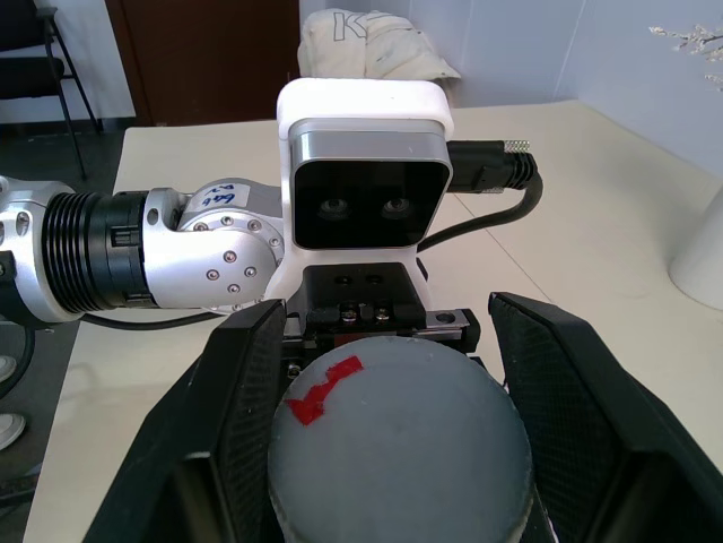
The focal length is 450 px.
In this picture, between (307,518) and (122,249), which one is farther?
(122,249)

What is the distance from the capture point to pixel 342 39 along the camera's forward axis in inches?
46.19

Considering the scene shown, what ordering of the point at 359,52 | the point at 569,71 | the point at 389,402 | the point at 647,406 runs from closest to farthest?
the point at 647,406 < the point at 389,402 < the point at 569,71 < the point at 359,52

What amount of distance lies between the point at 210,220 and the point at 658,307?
41.8 centimetres

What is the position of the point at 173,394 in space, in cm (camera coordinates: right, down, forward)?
(-2.8, 1.9, 6.8)

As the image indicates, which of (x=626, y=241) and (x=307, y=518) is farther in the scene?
(x=626, y=241)

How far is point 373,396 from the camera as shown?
0.271 feet

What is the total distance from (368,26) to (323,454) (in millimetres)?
1275

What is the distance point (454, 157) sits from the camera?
0.449 feet

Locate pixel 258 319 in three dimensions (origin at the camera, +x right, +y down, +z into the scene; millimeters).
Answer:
(-18, 10, 84)

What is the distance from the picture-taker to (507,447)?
7.8 centimetres

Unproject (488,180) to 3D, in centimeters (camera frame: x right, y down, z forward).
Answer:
(4.3, -2.8, 14.4)

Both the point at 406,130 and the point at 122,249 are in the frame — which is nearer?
the point at 406,130

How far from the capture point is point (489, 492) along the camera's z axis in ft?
0.236

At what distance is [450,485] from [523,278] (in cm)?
39.2

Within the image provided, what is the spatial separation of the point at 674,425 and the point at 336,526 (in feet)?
0.166

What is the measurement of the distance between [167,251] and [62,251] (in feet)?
0.135

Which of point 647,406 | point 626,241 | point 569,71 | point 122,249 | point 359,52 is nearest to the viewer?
point 647,406

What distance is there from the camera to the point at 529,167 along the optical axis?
143 mm

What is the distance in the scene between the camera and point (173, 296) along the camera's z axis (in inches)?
7.53

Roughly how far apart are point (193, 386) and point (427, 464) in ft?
0.131

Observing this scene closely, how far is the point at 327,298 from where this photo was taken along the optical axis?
13.4cm

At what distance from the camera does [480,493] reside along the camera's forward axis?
0.072 metres
